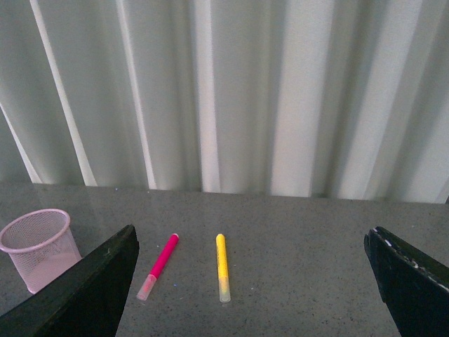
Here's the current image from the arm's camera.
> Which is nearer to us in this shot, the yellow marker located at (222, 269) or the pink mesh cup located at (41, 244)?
pink mesh cup
